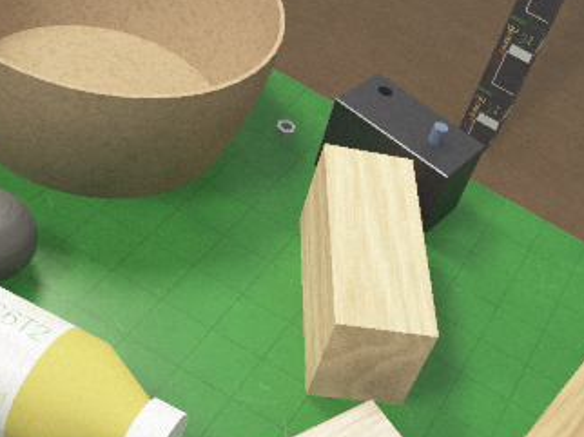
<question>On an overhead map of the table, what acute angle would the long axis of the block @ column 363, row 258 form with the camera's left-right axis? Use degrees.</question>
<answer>~89°.</answer>
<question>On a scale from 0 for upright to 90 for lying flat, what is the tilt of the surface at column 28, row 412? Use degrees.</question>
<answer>~34°.</answer>
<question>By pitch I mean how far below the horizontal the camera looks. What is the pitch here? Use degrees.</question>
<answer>~43°.</answer>
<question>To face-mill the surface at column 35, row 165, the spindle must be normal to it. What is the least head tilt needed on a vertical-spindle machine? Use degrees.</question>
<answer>~72°.</answer>
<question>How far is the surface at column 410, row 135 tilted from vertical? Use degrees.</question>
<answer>~90°.</answer>
